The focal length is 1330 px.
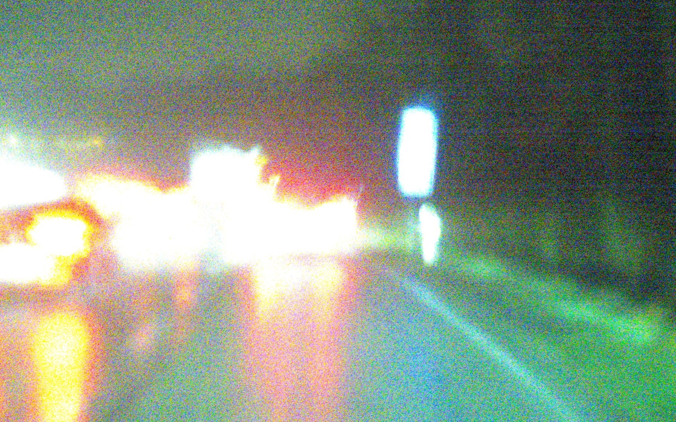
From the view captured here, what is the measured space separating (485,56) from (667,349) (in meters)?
21.2

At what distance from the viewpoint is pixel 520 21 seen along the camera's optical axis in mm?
32446

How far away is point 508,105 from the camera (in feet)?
108

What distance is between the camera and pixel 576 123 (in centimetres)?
3608

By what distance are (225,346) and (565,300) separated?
6750 millimetres

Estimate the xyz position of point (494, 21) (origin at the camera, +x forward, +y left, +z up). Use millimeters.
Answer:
(32495, -3808, 4578)

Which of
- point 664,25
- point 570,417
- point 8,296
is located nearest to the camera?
point 570,417

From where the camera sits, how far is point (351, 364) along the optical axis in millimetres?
11228

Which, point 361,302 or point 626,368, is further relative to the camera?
point 361,302

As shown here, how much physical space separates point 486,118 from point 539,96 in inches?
54.8

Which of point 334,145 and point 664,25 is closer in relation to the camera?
point 664,25

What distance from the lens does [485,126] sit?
32.9 m

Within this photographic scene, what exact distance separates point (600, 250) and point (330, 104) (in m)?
8.87

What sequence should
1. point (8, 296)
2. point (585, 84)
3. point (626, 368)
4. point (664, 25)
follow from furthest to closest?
point (585, 84)
point (664, 25)
point (8, 296)
point (626, 368)

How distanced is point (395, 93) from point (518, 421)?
24.7 m

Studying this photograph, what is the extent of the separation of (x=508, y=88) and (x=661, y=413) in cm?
2446

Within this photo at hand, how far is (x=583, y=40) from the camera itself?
3645 centimetres

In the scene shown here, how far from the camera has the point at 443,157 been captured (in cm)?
3292

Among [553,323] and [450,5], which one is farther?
[450,5]

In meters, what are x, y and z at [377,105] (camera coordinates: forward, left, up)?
(32.94, -0.98, 2.58)

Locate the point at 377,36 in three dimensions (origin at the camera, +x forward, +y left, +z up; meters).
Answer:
(32.70, -0.97, 4.26)

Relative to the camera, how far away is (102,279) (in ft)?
55.3

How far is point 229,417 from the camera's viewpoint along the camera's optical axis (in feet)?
28.2
